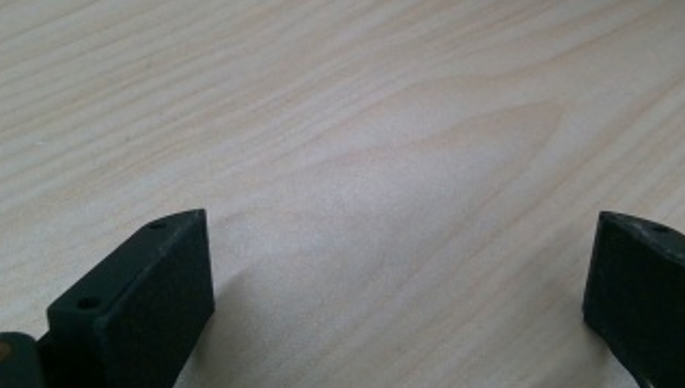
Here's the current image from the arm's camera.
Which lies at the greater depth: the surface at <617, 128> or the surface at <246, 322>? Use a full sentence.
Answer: Comparing how far the surface at <617, 128> and the surface at <246, 322> are from the camera, the farther is the surface at <617, 128>.
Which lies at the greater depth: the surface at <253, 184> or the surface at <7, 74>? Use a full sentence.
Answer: Comparing how far the surface at <253, 184> and the surface at <7, 74> are from the camera, the farther is the surface at <7, 74>.
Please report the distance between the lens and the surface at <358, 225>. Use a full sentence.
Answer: The z-distance from the camera to the surface at <358, 225> is 11.2 cm.
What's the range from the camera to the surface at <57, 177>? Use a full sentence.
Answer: From where the picture was taken, the surface at <57, 177> is about 12.3 cm away.
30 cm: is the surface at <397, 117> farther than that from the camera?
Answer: no
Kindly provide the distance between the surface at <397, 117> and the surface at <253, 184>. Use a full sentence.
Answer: Going straight from the surface at <397, 117> to the surface at <253, 184> covers 4.2 cm.
